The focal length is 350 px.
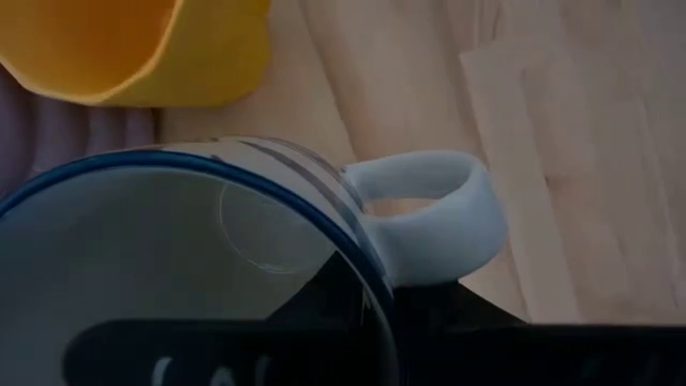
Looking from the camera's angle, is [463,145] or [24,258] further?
[463,145]

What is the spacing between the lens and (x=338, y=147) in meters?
0.205

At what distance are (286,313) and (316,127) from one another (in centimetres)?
15.7

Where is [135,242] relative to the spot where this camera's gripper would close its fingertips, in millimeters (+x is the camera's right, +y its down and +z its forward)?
(-81, -3, 7)

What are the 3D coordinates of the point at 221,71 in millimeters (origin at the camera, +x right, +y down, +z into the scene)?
(-58, -58, 160)

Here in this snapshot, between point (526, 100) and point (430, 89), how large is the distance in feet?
0.292

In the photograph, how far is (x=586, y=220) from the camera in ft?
1.071

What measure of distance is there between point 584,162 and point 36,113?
39.3cm

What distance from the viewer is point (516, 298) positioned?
346mm

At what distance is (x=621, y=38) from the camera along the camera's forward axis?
0.303 metres

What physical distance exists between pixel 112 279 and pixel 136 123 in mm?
112

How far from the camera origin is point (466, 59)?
32.3 cm

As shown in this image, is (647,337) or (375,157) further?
(375,157)

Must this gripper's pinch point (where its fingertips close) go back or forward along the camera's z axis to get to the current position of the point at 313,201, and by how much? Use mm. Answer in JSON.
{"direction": "back", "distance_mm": 34}

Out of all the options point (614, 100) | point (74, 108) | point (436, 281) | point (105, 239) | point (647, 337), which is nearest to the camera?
point (647, 337)

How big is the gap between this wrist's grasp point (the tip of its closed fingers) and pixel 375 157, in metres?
0.246

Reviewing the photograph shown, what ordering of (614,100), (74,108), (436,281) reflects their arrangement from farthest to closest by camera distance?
(614,100), (74,108), (436,281)

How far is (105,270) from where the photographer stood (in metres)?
0.112

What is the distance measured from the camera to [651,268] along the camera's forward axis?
0.324 metres

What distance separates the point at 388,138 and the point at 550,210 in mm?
170

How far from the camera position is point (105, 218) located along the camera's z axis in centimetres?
10.2

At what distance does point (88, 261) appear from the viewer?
10.6 centimetres

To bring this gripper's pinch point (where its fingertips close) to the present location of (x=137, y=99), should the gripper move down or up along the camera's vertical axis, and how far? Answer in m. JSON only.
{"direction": "up", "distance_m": 0.056}

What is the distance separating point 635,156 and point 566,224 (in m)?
0.085

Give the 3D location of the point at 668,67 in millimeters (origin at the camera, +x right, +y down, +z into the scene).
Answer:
(282, -113, 301)

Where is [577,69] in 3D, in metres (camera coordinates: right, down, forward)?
(0.210, -0.115, 0.311)
